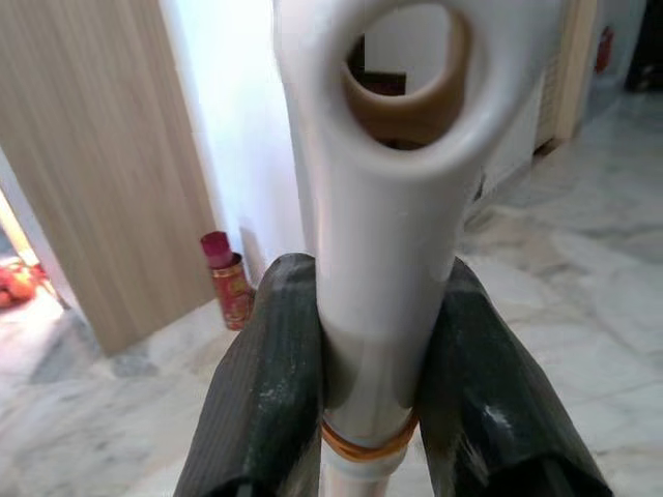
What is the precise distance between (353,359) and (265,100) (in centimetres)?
92.3

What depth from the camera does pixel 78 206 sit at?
103.8cm

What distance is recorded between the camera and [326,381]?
0.076 m

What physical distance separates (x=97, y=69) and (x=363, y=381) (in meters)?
1.157

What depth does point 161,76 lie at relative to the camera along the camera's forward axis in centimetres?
108.8

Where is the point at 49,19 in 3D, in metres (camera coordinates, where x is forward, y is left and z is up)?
(0.901, 0.612, 0.487)

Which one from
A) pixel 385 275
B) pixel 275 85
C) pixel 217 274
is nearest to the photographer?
pixel 385 275

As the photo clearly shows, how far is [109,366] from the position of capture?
118.7cm

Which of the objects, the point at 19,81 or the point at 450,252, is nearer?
the point at 450,252

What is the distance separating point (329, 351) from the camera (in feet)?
0.235

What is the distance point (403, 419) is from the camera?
83 millimetres

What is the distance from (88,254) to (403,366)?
1.208m

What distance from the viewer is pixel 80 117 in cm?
98.7

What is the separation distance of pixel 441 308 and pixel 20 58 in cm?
113.7

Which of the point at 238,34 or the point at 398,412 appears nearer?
the point at 398,412

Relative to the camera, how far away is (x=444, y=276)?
65mm

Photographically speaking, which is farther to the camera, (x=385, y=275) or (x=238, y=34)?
(x=238, y=34)

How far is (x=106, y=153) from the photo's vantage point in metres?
1.049

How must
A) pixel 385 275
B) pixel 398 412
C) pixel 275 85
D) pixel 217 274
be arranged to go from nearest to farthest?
1. pixel 385 275
2. pixel 398 412
3. pixel 275 85
4. pixel 217 274

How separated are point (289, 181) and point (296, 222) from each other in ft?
0.339

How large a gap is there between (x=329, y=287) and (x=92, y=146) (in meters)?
1.152

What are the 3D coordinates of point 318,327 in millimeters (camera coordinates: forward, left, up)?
(69, 3, -13)

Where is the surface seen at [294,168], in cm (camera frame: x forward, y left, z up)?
(94.9, 9.3, 17.8)
